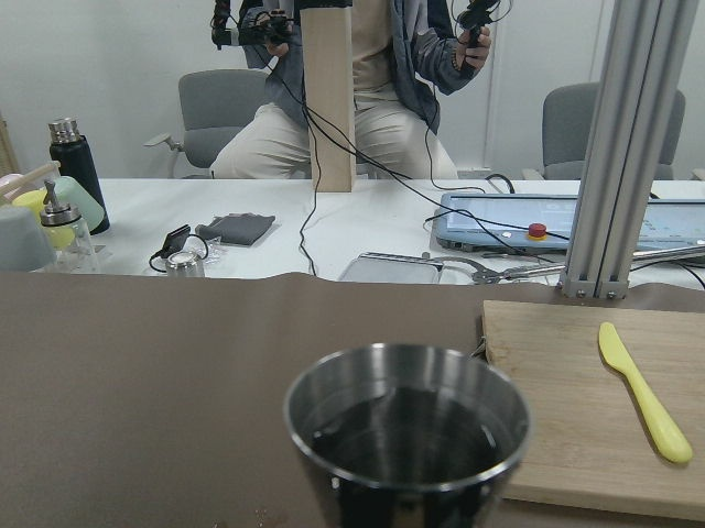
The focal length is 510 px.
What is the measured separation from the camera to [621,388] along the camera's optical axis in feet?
1.415

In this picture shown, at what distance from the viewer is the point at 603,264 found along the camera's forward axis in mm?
557

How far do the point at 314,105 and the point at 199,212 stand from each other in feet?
1.143

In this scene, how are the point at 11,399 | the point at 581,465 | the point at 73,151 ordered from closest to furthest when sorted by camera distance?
the point at 581,465
the point at 11,399
the point at 73,151

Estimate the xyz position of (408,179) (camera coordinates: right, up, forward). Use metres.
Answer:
(0.138, 0.219, 1.286)

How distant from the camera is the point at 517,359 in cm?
46.9

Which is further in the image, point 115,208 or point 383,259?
point 115,208

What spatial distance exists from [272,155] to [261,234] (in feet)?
1.601

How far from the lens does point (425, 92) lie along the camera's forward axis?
59.89 inches

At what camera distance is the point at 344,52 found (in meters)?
1.083

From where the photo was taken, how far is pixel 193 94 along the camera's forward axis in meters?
2.296

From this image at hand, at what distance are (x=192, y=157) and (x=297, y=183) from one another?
49.23 inches

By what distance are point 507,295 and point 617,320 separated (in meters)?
0.117

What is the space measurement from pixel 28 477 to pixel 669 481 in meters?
0.471

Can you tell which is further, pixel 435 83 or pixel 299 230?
pixel 435 83

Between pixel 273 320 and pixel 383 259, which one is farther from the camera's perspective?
pixel 383 259

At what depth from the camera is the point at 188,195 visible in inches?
48.75

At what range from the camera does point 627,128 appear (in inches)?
19.15

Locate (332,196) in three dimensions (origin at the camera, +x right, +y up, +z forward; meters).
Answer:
(-0.049, 0.166, 1.200)

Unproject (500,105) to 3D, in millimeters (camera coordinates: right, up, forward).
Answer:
(683, 752, 2375)

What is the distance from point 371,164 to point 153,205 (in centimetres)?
62.1

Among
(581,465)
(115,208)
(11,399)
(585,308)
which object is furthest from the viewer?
(115,208)

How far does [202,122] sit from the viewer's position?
235.0cm
